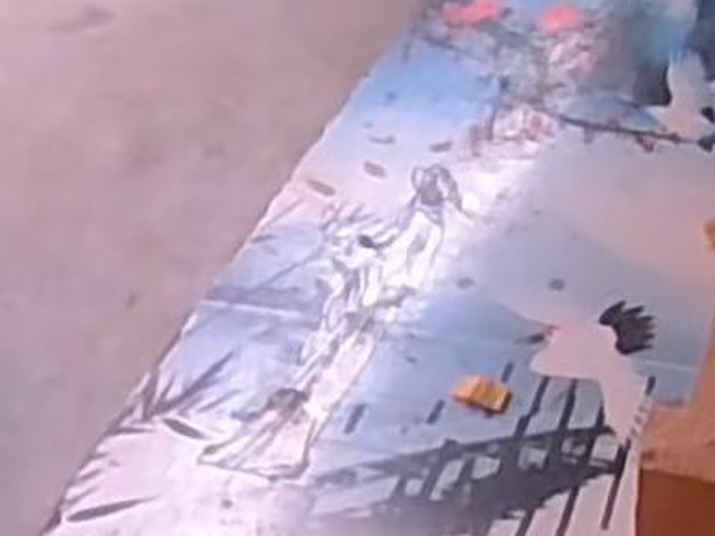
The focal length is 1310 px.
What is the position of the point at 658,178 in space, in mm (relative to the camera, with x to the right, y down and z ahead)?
(163, -49, 707)

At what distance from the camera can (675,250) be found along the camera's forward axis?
2.155ft

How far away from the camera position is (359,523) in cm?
55.6

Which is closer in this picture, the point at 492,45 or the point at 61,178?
the point at 492,45

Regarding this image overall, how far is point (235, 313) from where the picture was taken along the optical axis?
2.198 ft

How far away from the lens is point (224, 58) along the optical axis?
1860 millimetres

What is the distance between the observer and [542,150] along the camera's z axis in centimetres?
74.3

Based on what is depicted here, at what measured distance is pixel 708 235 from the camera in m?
0.653

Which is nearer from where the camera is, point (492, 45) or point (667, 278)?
point (667, 278)

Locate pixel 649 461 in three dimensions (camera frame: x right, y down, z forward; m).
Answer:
(0.095, 0.063, 0.418)

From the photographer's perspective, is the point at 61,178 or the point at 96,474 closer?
the point at 96,474

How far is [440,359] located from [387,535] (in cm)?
10.8

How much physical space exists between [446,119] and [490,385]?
0.232 m

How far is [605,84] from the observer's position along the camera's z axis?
78.8 cm

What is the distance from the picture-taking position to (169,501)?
581 mm

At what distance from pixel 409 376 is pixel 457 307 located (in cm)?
5.3

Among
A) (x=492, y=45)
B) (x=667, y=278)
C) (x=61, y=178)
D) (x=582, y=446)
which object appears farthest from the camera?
(x=61, y=178)

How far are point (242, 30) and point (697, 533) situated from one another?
158.0 cm

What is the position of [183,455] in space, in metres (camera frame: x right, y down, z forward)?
(-0.078, 0.085, 0.602)

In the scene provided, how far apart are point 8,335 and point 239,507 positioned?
3.180 feet

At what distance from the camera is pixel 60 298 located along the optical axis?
151.6cm

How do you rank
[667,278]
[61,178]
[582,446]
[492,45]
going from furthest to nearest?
[61,178] > [492,45] > [667,278] > [582,446]

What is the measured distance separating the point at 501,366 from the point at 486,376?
1.4 cm
